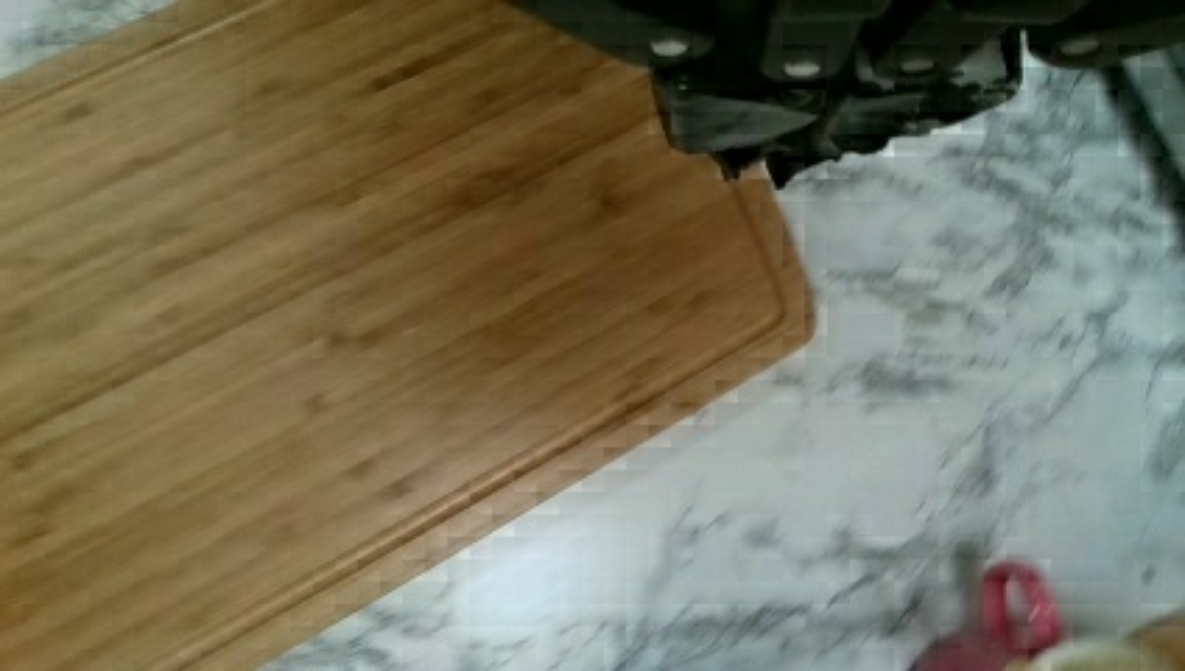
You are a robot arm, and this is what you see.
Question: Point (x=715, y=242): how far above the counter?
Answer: 1.5 cm

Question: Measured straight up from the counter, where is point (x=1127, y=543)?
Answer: 0.0 cm

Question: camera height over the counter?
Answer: 41.0 cm

